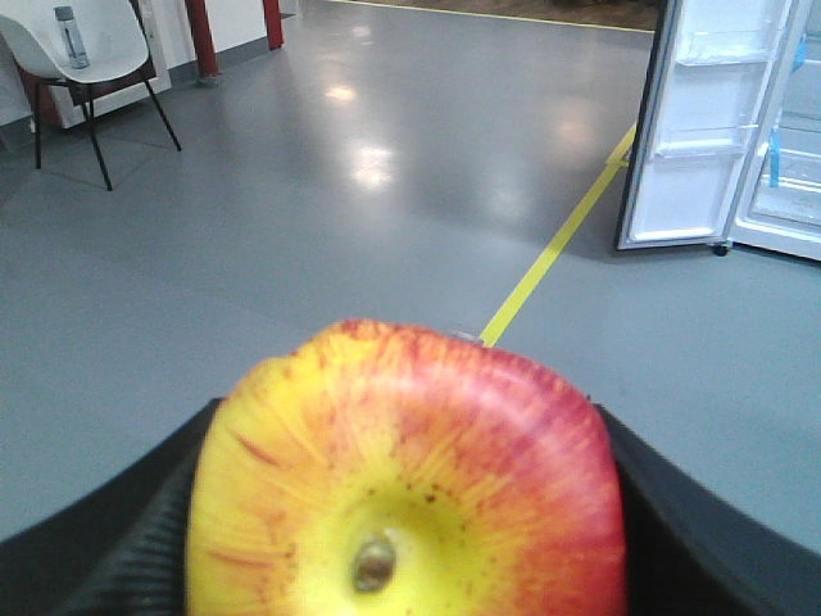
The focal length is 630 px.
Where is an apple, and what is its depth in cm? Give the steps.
Location: (423, 424)
Edges: (196, 467), (615, 467)
Span in pixels = 615 - 196 = 419 px
True span ~ 6.0 cm
Distance from the camera = focal length * true span / span in pixels = 630 * 6.0 / 419 = 9.0 cm
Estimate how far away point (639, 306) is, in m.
1.97
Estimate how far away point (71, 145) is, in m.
3.14
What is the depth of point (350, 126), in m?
3.30
